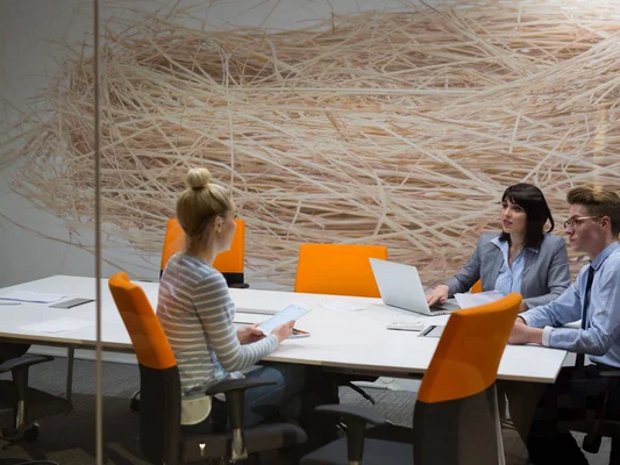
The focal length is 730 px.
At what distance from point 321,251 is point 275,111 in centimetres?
83

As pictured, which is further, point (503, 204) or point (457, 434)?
point (503, 204)

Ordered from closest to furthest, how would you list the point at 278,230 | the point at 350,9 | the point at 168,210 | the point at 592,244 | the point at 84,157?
1. the point at 84,157
2. the point at 168,210
3. the point at 592,244
4. the point at 278,230
5. the point at 350,9

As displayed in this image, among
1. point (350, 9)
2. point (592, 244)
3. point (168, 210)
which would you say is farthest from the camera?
point (350, 9)

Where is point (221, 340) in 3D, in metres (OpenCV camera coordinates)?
(-0.26, 0.32, 2.17)

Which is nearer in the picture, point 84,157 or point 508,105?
point 84,157

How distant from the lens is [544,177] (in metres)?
4.05

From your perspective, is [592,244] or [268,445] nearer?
[268,445]

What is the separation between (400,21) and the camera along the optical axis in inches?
154

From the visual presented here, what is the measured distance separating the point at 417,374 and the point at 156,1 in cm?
138

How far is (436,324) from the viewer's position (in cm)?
264

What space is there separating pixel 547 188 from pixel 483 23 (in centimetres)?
98

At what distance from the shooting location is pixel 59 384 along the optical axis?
6.47ft

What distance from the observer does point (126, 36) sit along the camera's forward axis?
78.6 inches

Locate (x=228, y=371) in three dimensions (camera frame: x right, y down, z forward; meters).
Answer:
(-0.24, 0.41, 2.14)

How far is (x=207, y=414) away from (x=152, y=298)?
0.36 m

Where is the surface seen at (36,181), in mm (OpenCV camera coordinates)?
(-639, -118, 1712)

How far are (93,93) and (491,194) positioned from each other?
9.26 ft

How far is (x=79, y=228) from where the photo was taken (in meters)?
1.82

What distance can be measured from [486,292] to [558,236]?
0.48m

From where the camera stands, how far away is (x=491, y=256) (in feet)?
11.5

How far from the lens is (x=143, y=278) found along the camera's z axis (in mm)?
2005

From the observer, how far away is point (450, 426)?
1884mm
